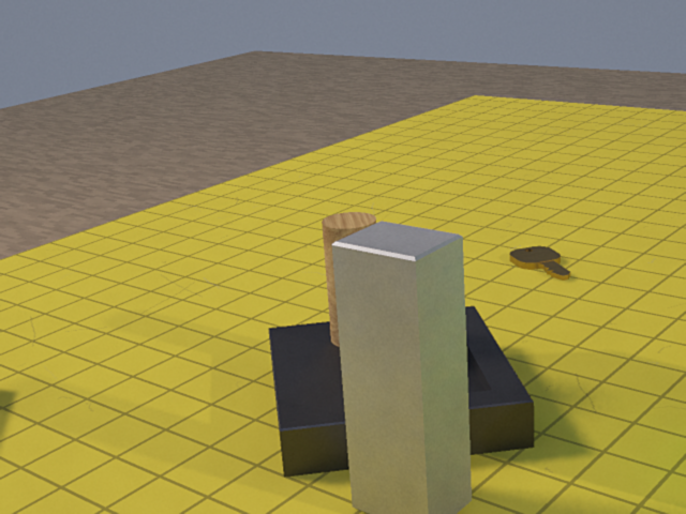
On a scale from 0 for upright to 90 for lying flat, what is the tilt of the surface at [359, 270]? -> 0 deg
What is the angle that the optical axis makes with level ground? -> 19 deg
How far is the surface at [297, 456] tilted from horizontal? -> 90 deg
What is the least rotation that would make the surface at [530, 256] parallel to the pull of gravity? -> 89 deg
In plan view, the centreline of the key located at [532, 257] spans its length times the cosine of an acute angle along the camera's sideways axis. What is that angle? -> 73 deg
